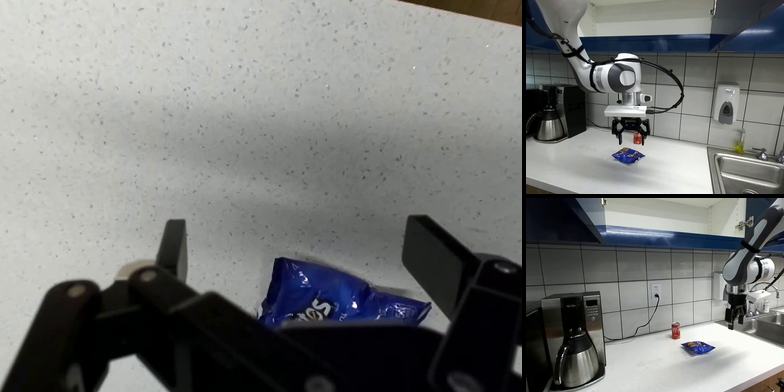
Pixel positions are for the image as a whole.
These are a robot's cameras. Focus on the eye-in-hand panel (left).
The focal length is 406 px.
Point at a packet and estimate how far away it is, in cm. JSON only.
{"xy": [326, 292], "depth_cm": 34.5}
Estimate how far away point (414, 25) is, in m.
0.295
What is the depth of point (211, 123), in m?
0.328
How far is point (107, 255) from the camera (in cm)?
37.8
